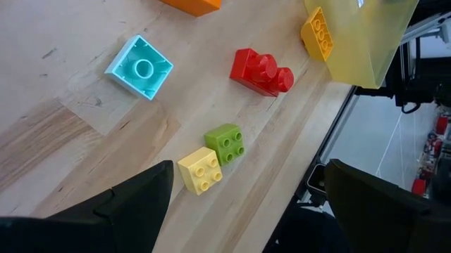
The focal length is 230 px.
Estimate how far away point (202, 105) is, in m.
0.219
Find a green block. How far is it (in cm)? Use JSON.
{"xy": [225, 143], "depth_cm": 22.1}
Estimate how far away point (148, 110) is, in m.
0.185
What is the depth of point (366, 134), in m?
3.008
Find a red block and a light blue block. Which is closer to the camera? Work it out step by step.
Red block: pixel (261, 72), depth ≈ 21.8 cm
Light blue block: pixel (139, 67), depth ≈ 15.7 cm
Compare the depths: 15.7 < 21.8
Answer: light blue block
